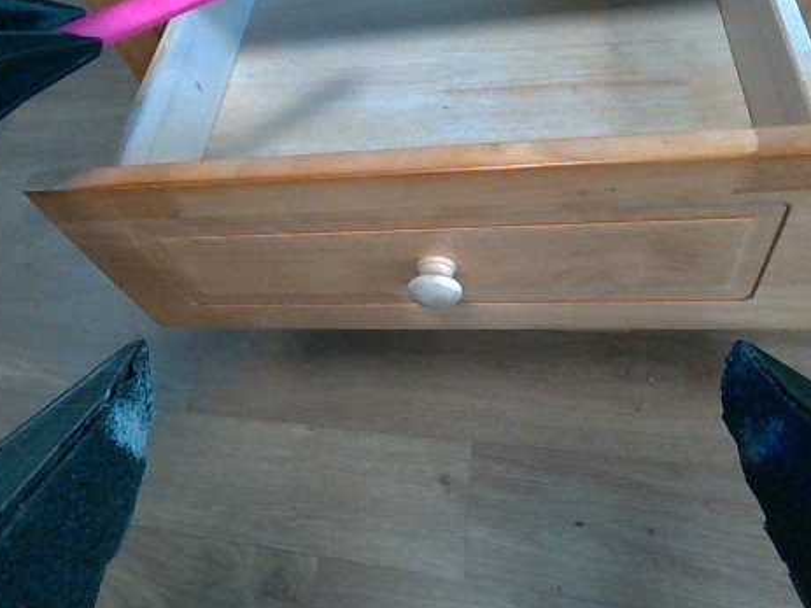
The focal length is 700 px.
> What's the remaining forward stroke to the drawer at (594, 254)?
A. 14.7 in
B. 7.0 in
B
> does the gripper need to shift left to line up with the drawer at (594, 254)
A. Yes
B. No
B
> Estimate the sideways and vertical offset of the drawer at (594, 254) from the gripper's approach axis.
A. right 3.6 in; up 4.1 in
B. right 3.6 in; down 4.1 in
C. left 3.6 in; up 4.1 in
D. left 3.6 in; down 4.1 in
B
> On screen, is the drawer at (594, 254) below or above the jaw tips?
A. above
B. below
A
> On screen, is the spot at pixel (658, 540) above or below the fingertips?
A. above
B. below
B
